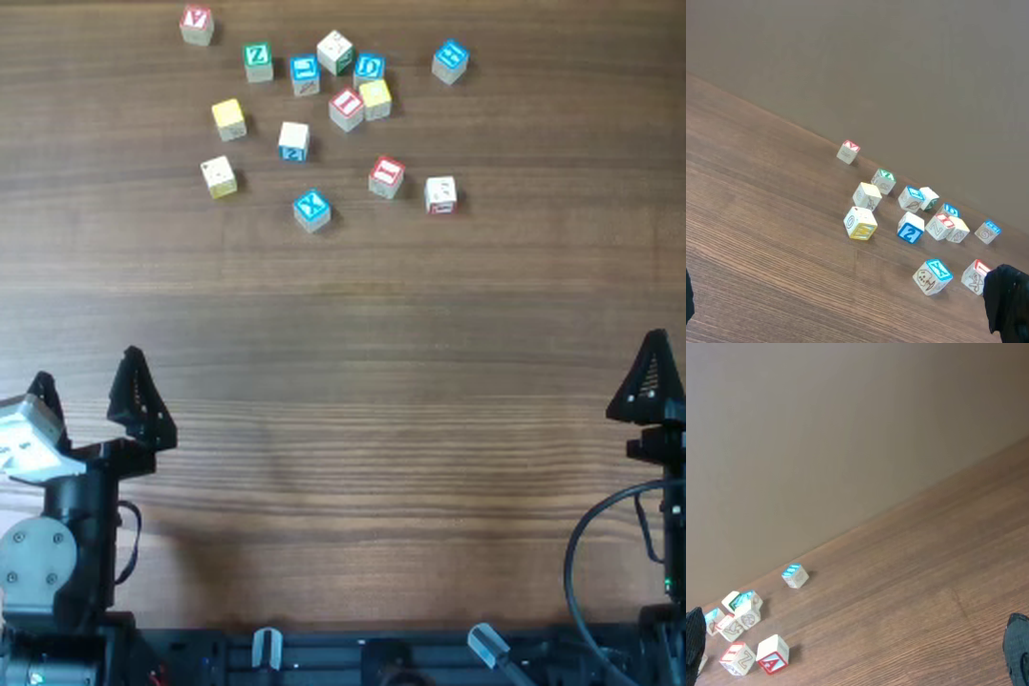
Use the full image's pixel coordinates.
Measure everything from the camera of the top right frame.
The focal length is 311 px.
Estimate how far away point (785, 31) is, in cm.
54.6
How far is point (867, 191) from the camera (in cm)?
46.2
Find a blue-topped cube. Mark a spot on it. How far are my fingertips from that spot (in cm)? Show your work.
Where the fingertips would meet: at (840, 281), depth ~ 9.5 cm
Blue-topped cube: at (933, 276), depth ~ 37.3 cm
Ahead = object depth - fingertip depth = 37.3 - 9.5 = 27.8 cm
Right of the fingertips ~ 10.9 cm
Down from the fingertips ~ 9.3 cm
Total distance = sqrt(ahead**2 + right**2 + down**2) = sqrt(27.8**2 + 10.9**2 + 9.3**2) = 31.3 cm
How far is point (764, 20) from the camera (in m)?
0.540
